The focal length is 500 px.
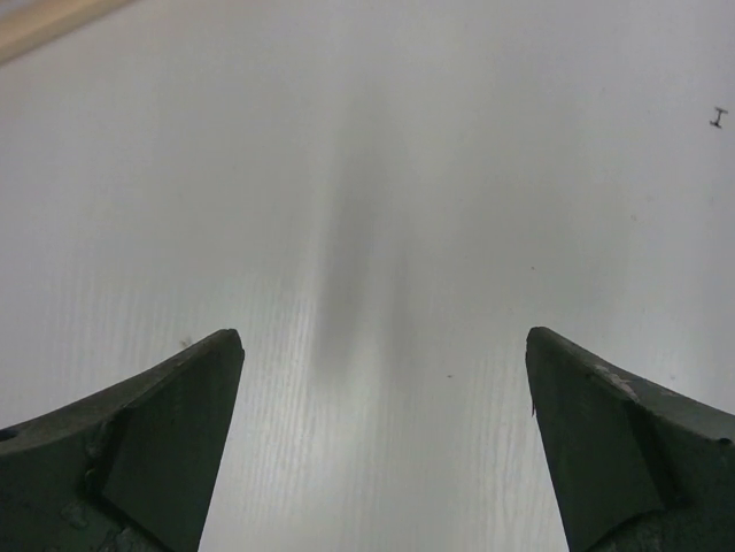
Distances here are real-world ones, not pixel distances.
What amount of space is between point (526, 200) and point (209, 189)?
0.17 m

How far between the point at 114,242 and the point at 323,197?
0.11 m

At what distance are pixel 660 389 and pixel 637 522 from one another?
2.5cm

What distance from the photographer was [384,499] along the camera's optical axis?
255mm

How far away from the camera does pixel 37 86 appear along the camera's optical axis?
0.27m

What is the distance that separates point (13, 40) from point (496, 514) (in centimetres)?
34.4

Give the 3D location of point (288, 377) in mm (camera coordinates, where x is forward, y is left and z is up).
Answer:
(258, 40, -52)

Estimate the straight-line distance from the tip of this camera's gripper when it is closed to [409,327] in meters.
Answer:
0.11

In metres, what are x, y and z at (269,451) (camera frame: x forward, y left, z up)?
(0.257, 0.050, -0.090)

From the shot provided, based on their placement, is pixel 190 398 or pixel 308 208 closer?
pixel 190 398

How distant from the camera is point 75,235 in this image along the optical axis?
263mm

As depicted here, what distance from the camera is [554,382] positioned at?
0.12 m

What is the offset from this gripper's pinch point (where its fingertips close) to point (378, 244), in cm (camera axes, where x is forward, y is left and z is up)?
(10.9, -0.1, 3.5)

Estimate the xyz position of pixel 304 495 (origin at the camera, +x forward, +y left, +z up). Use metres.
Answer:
(0.256, 0.032, -0.113)

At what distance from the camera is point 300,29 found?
0.859ft

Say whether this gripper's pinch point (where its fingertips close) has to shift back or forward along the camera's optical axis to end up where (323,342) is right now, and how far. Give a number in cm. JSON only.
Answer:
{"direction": "forward", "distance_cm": 10.9}

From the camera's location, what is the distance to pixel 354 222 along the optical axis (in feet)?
0.85

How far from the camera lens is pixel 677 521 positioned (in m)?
0.07

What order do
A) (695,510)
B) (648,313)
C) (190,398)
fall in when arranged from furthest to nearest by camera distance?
(648,313) > (190,398) > (695,510)

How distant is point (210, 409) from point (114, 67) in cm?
22.0

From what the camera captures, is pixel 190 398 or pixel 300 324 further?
pixel 300 324

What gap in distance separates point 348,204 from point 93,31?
16.2cm

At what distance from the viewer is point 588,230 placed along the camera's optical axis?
0.838 feet

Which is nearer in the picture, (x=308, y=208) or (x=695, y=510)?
(x=695, y=510)

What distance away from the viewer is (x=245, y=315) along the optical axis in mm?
259

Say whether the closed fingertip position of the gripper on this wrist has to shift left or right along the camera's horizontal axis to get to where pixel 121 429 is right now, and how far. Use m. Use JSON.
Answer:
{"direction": "left", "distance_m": 0.046}

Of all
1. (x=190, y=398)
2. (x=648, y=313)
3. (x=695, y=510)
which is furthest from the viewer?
(x=648, y=313)
